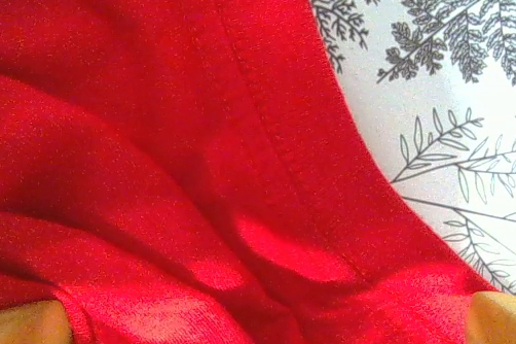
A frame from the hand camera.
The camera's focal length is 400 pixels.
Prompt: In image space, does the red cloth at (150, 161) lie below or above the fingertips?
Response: above

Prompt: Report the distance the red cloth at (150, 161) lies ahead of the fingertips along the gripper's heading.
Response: 0.5 inches

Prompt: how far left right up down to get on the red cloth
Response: left by 1.0 inches; up by 1.3 inches

